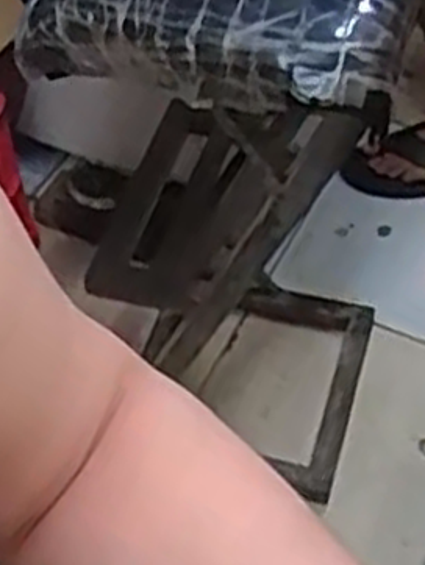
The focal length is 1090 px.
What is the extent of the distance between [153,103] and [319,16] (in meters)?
0.480

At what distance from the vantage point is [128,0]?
0.836 meters

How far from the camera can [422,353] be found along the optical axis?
143.4 cm

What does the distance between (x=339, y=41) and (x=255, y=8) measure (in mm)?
71

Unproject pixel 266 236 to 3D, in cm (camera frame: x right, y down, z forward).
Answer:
(5.0, -4.3, 102.1)

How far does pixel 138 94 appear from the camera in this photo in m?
1.272

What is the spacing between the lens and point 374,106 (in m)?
0.814

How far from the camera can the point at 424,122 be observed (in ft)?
5.282

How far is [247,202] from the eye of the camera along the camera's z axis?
1.280 metres

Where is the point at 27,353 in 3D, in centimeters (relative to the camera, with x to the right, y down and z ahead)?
(-5.4, 2.0, 32.5)

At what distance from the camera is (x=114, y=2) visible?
33.06 inches

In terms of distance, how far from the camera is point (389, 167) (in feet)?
5.340

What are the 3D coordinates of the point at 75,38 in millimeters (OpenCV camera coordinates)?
(-109, -193, 850)

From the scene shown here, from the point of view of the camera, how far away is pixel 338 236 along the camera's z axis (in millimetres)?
1589
